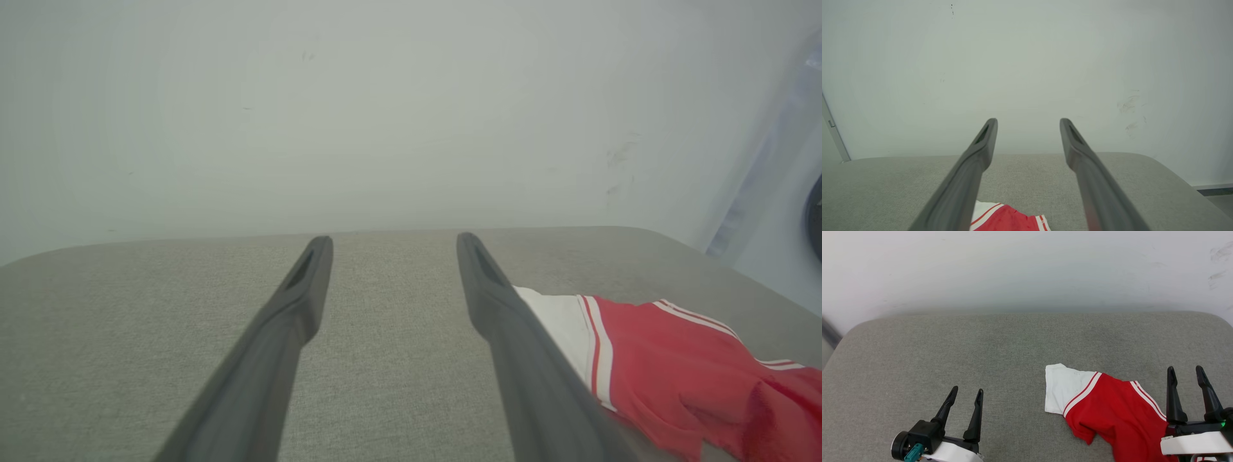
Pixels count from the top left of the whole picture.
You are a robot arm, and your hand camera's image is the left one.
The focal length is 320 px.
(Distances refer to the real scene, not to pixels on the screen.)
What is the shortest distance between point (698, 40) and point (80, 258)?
1.227 meters

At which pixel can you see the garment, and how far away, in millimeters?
(662, 366), 241 millimeters

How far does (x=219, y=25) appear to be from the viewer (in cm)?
47.9

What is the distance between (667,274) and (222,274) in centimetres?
60.1

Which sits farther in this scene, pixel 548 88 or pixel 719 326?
pixel 548 88

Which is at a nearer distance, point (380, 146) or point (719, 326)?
point (719, 326)

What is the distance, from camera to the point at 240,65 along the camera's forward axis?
0.507 m

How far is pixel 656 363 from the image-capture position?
0.245 meters

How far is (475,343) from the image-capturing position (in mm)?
293

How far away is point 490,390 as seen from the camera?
250 millimetres

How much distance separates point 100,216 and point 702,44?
51.97 inches

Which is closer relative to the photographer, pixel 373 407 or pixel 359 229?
pixel 373 407

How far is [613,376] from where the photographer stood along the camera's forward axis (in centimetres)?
24.3

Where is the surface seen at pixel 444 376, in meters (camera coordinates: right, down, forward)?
(0.029, 0.128, 0.258)

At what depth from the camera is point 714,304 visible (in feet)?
1.284

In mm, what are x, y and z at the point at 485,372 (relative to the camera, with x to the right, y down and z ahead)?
(65, 128, 265)

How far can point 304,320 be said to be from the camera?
80 mm

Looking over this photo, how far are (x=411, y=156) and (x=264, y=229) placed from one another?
1.082ft
